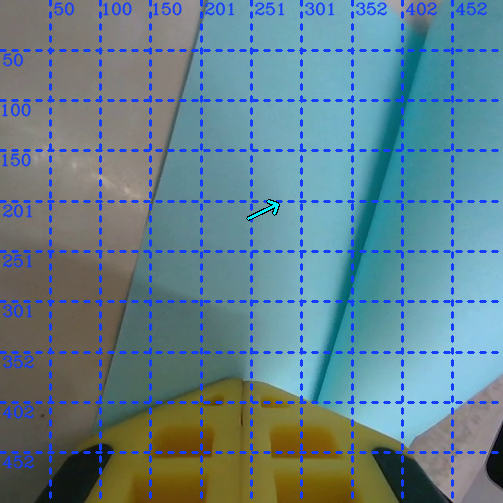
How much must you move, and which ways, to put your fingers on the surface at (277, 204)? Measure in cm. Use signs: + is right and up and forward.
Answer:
(+0.6, +4.5, +0.5)
